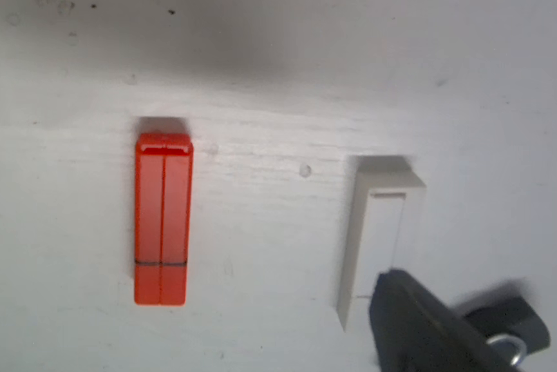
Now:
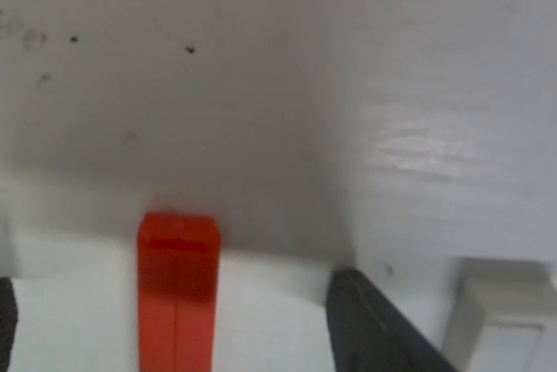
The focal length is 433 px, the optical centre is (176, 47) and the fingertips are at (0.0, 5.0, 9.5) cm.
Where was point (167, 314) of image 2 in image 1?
[156, 213]
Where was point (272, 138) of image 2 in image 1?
[227, 74]
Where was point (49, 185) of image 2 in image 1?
[70, 117]
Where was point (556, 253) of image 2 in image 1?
[415, 149]
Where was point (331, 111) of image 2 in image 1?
[266, 53]
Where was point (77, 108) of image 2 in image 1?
[94, 56]
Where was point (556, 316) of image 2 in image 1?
[413, 187]
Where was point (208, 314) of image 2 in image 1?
[186, 209]
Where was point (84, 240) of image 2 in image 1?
[94, 159]
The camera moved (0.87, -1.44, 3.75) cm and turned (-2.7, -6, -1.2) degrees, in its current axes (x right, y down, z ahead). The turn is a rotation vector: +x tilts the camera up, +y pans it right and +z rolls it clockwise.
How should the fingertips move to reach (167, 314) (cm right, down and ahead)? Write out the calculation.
Match in image 1: (156, 213)
Lens distortion: small
Without the rotation = (156, 213) rotated by (2.7, 6, 1.2) degrees = (198, 190)
Shift in y = 190 - 314 = -124 px
Pixels from centre = 190 - 47 = 143 px
Depth = (focal length * move down - pixels from centre * move ahead) / shift = (433 * (-1.44) - 143 * 3.75) / (-124) = (-623.52 - 536.25) / (-124) = -1159.77 / (-124) = 9.4 cm
Right of the camera ~ -0.2 cm
Down from the camera ~ 5.4 cm
From the fingertips = (right, down, depth) - fingertips = (-0.2, 5.4, 9.4) - (0.0, 5.0, 9.5) = (-0.2, 0.4, -0.1) cm
Between the fingers? yes
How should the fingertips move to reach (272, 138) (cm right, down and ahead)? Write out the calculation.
Match in image 1: (227, 74)
Lens distortion: small
Without the rotation = (227, 74) rotated by (2.7, 6, 1.2) degrees = (273, 55)
Shift in y = 55 - 138 = -83 px
Pixels from centre = 55 - 47 = 8 px
Depth = (focal length * move down - pixels from centre * move ahead) / shift = (433 * (-1.44) - 8 * 3.75) / (-83) = (-623.52 - 30) / (-83) = -653.52 / (-83) = 7.9 cm
Right of the camera ~ 1.7 cm
Down from the camera ~ 1.5 cm
From the fingertips = (right, down, depth) - fingertips = (1.7, 1.5, 7.9) - (0.0, 5.0, 9.5) = (1.7, -3.5, -1.6) cm
Between the fingers? no
